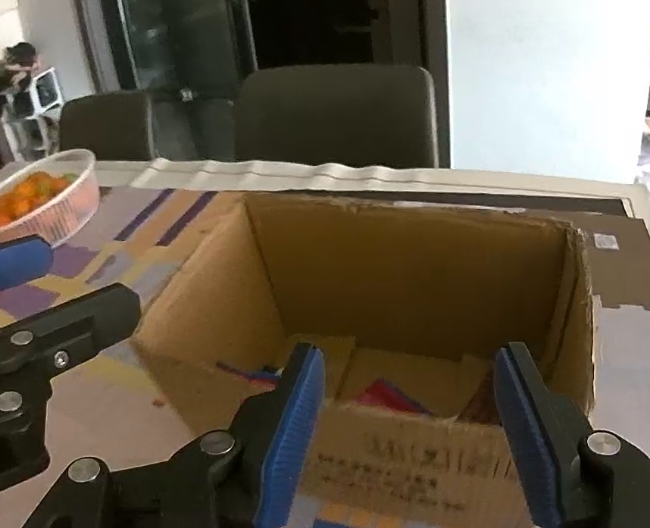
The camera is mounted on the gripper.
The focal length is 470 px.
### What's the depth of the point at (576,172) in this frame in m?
1.266 m

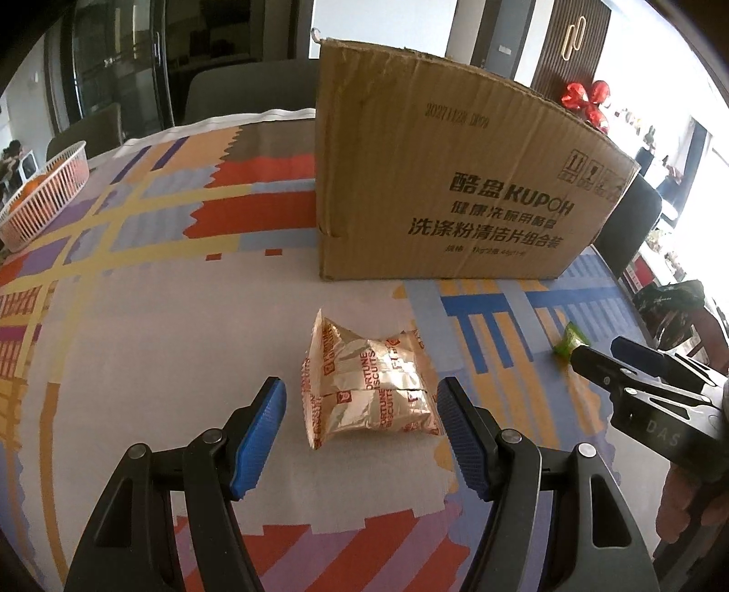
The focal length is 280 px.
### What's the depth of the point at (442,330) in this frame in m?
0.184 m

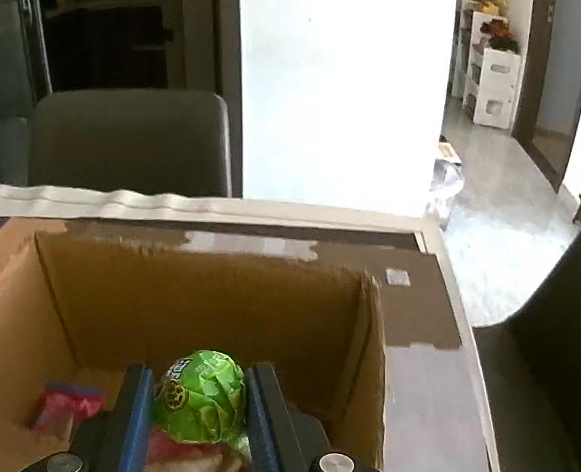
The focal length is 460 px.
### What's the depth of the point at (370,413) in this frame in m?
0.214 m

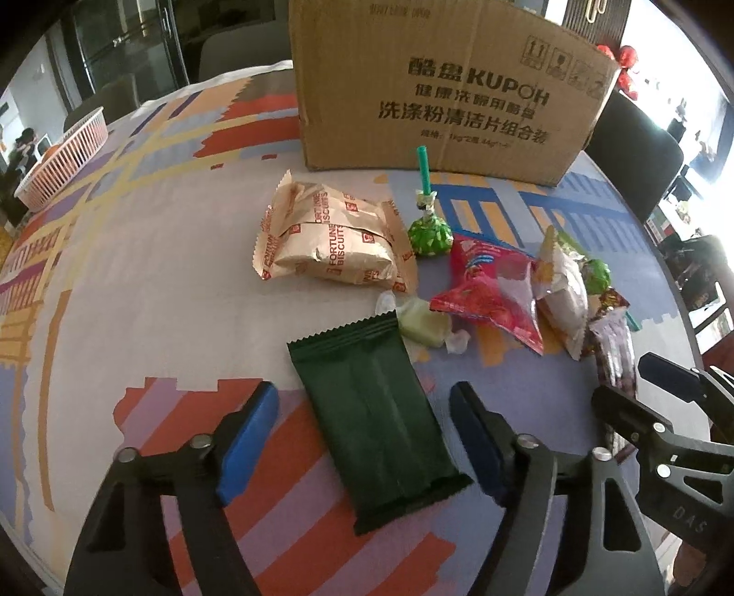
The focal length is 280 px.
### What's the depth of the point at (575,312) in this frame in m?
0.120 m

